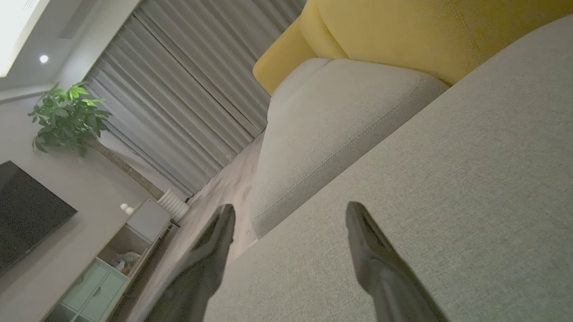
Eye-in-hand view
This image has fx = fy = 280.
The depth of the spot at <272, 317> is 26.9 centimetres.
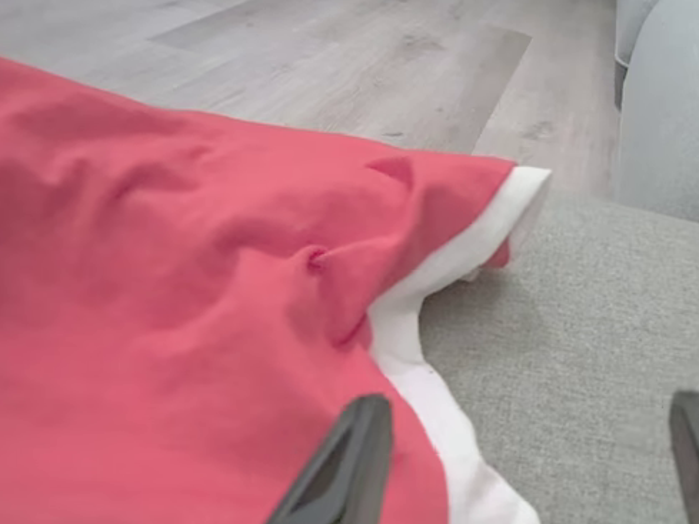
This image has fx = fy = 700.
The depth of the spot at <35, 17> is 166.7 centimetres.
